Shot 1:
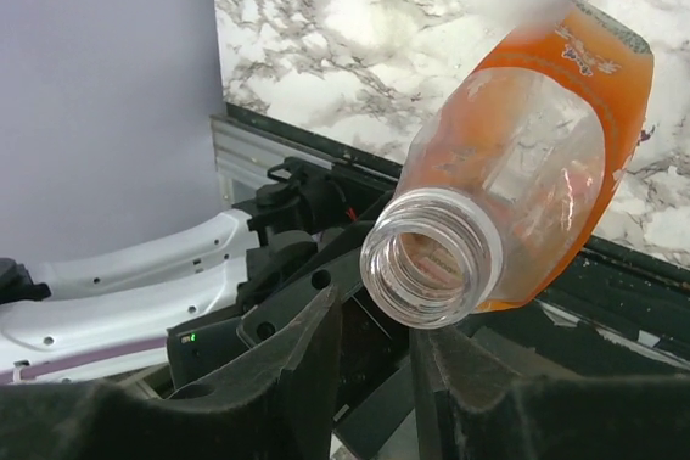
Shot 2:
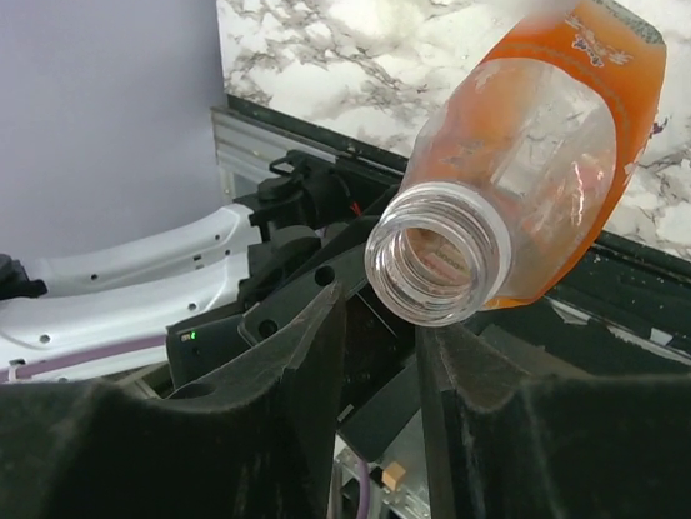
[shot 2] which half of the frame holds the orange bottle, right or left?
right
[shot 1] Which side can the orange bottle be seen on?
right
